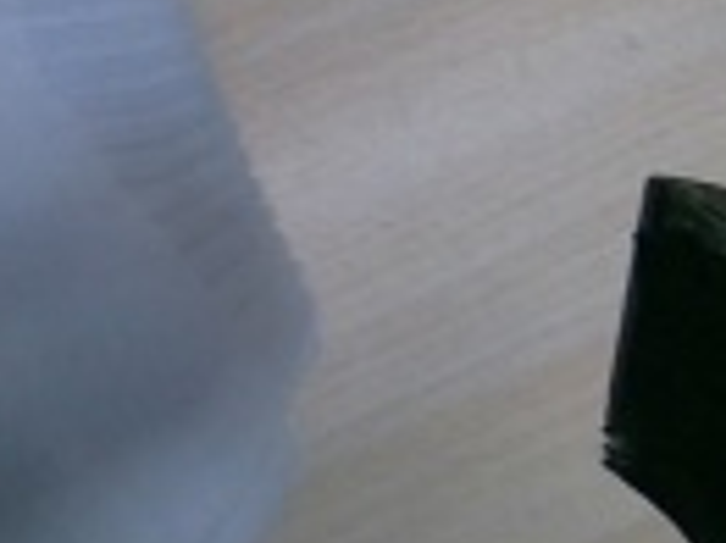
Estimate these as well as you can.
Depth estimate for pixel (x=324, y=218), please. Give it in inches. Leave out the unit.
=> 6.0
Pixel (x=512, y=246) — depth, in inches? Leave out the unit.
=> 6.5
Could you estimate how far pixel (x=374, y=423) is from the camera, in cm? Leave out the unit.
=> 16.2
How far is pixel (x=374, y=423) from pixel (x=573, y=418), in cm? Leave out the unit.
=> 2.9
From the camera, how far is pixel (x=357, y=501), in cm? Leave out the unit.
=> 16.3
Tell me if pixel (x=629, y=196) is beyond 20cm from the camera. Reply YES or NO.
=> NO.
